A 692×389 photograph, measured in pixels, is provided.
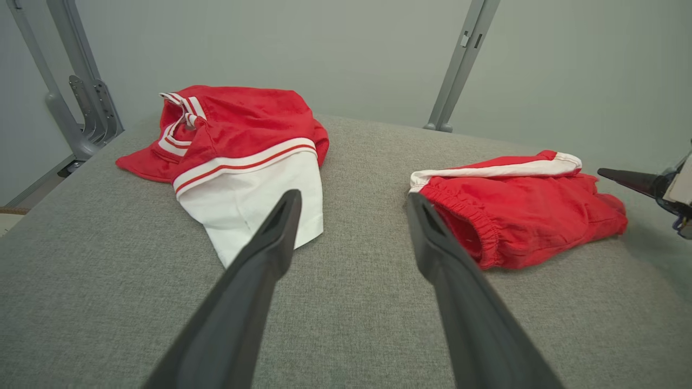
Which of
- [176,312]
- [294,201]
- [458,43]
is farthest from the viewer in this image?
[458,43]

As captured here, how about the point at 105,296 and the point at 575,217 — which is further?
the point at 575,217

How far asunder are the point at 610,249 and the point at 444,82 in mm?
560

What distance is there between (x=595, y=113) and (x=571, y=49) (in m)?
0.24

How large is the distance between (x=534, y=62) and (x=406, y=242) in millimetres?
739

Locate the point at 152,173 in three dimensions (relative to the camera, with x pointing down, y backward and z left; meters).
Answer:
(-0.013, -0.278, 0.207)

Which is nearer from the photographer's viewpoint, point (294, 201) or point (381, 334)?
point (294, 201)

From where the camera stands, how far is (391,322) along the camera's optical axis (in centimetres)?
20.2

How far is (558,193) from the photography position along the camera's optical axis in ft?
1.04

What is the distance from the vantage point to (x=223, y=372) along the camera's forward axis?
5.3 centimetres

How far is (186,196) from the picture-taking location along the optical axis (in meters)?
0.24

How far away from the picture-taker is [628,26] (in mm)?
626

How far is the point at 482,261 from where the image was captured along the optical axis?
225 millimetres

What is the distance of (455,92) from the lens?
0.74m

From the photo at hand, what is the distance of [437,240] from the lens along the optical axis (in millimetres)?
78

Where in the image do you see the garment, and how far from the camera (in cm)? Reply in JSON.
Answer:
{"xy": [243, 140], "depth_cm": 26.8}

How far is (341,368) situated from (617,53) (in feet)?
3.34

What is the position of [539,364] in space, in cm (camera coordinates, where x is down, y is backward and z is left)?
(3.6, -5.1, -3.9)
